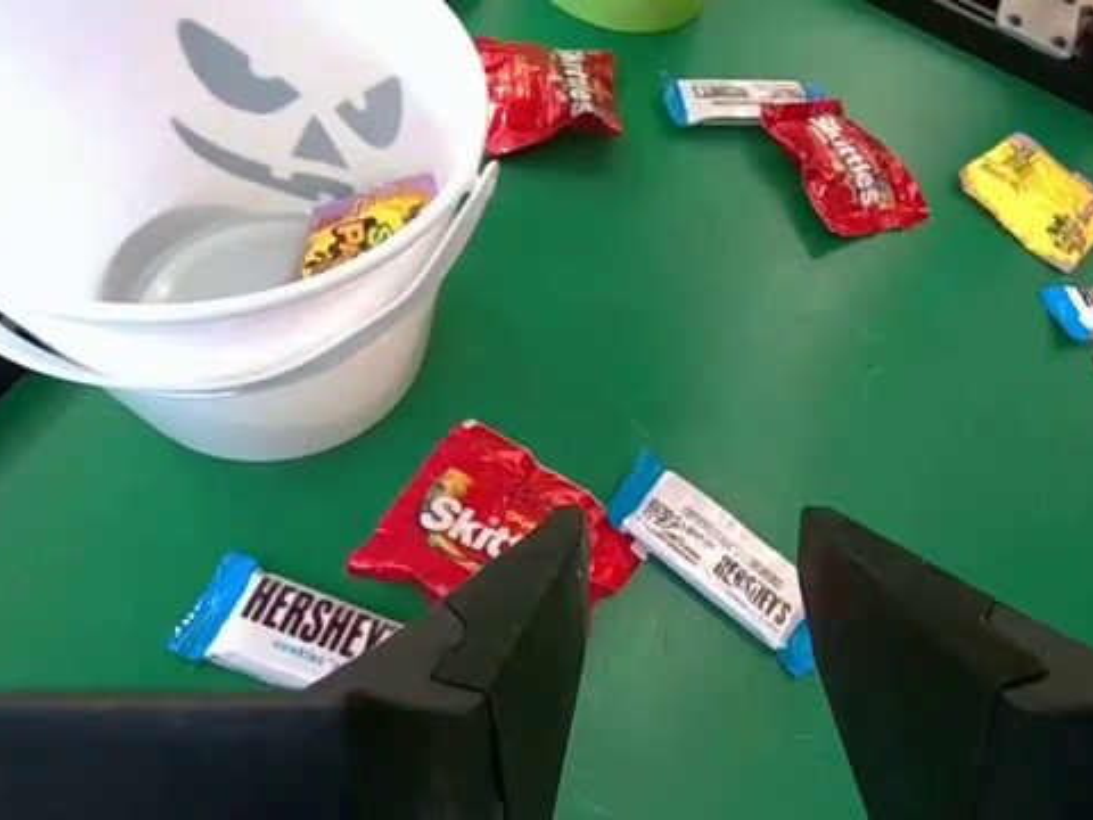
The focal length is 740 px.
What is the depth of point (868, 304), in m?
0.348
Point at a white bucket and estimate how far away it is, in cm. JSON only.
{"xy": [121, 126], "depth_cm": 24.2}
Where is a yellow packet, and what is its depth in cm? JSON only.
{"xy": [1044, 201], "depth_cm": 40.0}
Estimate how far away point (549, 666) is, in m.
0.078
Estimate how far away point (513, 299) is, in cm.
30.9
